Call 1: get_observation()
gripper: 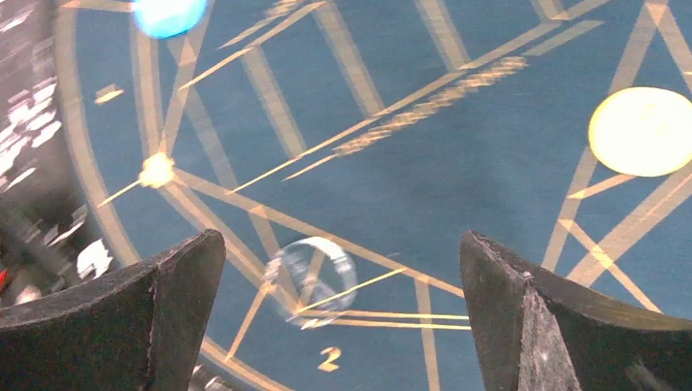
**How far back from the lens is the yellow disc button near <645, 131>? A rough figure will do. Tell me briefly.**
Around 23 cm.

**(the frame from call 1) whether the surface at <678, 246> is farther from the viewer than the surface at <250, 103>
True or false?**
false

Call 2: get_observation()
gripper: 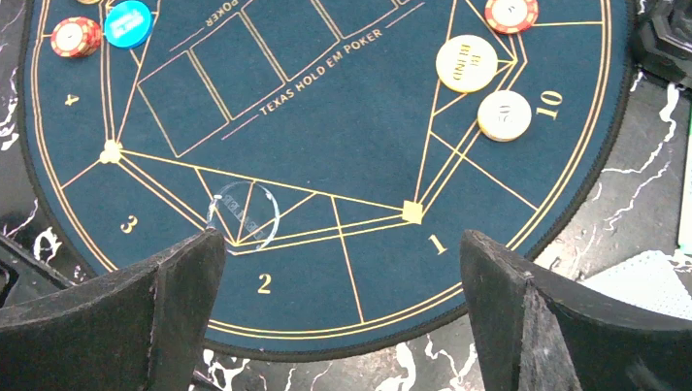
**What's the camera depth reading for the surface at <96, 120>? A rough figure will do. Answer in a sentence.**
It's 42 cm away.

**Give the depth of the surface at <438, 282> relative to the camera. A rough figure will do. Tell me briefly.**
Around 34 cm.

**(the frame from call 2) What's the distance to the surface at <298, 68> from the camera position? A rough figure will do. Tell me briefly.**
Maybe 38 cm.

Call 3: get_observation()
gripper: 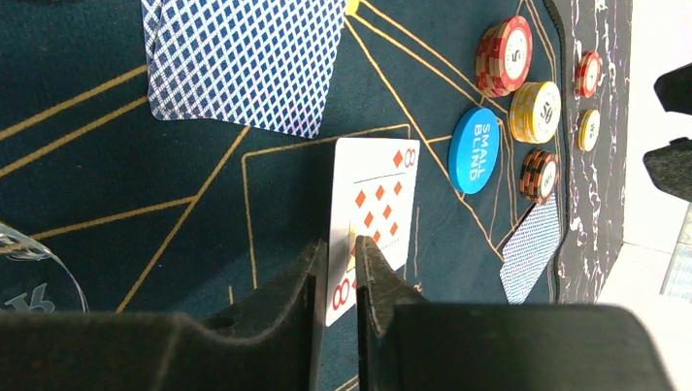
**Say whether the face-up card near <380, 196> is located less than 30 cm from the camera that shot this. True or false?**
true

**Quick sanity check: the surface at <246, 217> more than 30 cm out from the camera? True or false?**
false

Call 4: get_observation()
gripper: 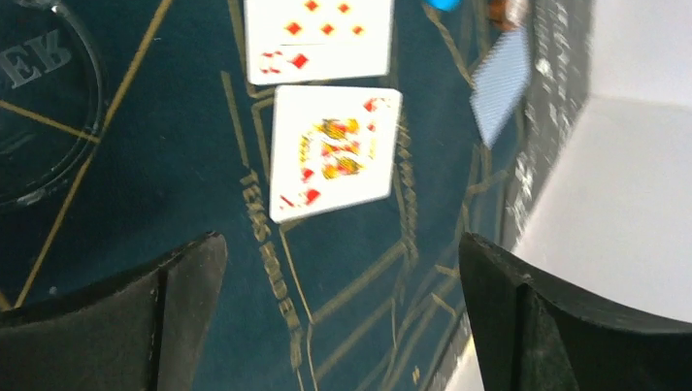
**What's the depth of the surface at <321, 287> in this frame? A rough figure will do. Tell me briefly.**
Close to 24 cm.

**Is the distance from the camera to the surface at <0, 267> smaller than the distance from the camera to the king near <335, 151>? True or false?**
true

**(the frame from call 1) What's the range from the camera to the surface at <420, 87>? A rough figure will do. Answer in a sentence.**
That's 27 cm.

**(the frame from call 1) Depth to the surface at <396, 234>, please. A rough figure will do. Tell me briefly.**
Close to 29 cm.

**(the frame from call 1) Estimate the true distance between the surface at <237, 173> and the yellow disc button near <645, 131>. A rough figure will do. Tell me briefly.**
Roughly 27 cm.

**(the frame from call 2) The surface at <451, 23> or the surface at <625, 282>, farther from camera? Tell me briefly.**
Probably the surface at <451, 23>.

